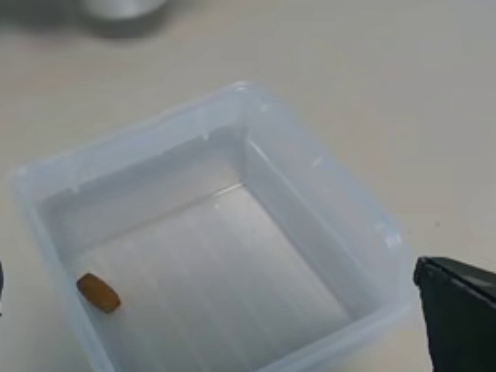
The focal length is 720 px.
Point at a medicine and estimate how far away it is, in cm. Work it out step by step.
Position in the image: (103, 290)
Opposite edges: (81, 277), (115, 311)
Span in pixels = √((115 - 81)² + (311 - 277)²) = 48 px
Physical span ≈ 2.0 cm
Distance from the camera = focal length × physical span / span in pixels = 720 × 2.0 / 48 = 30.0 cm
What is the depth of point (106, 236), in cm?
32.1
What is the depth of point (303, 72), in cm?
38.1
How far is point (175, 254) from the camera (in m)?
0.313
